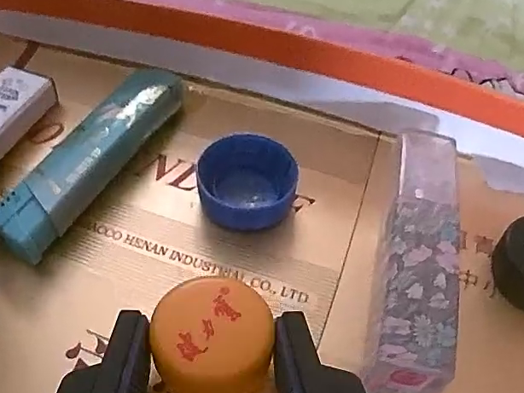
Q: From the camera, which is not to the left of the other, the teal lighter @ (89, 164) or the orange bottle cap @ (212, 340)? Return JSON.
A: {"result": "the orange bottle cap"}
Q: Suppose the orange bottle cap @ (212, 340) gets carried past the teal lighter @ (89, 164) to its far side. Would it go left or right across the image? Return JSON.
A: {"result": "left"}
